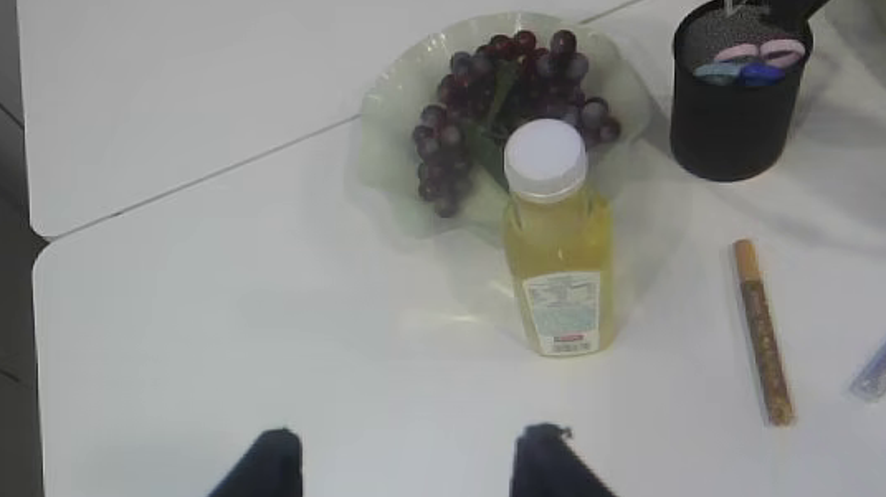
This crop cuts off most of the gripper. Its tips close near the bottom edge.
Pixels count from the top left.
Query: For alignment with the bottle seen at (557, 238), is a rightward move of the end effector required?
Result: Yes
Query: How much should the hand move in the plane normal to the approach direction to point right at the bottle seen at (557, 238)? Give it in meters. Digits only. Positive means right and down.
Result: [0.087, 0.069]
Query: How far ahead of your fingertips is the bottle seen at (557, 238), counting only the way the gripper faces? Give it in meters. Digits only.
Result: 0.316
